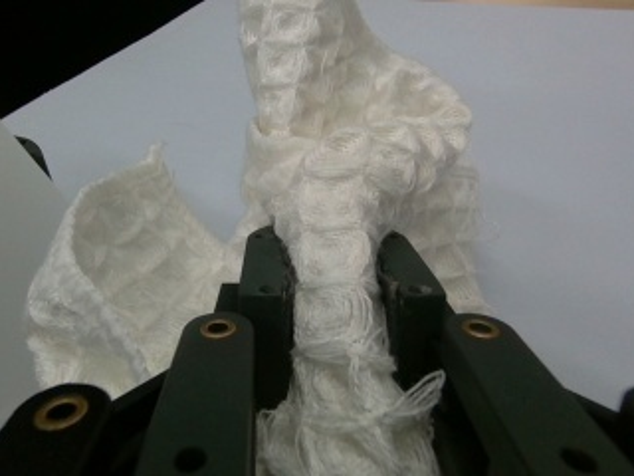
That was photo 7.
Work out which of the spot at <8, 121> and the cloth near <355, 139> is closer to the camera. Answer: cloth near <355, 139>
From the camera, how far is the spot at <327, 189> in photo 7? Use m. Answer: 0.094
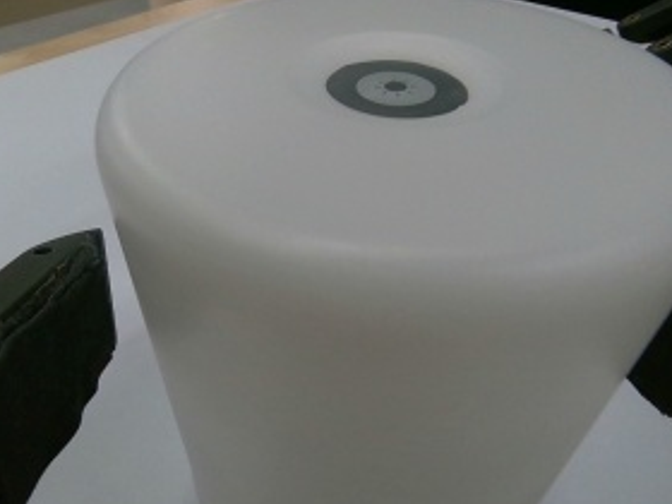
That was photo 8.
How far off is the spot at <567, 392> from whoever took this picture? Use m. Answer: 0.059
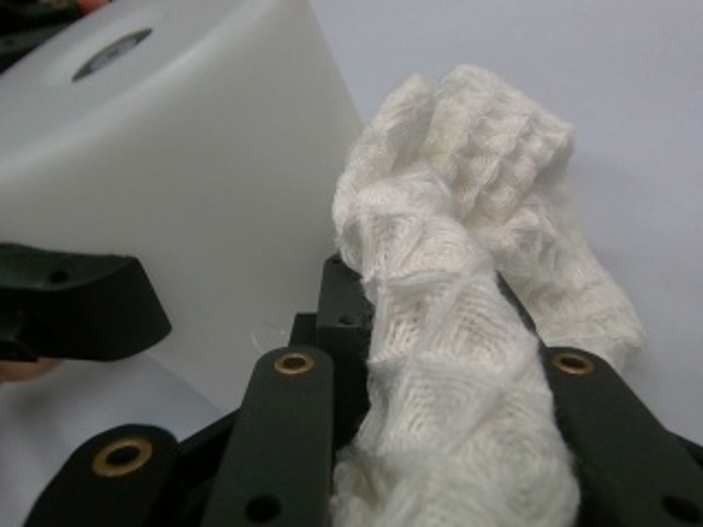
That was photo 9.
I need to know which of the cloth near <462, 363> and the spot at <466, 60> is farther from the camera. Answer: spot at <466, 60>
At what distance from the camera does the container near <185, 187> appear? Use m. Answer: 0.094
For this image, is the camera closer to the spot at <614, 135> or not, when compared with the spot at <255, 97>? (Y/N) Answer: N
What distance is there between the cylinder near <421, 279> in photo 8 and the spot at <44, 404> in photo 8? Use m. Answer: 0.059
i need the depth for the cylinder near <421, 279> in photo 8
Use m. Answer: 0.046
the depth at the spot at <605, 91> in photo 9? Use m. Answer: 0.213
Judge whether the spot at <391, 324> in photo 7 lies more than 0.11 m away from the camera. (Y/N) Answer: N
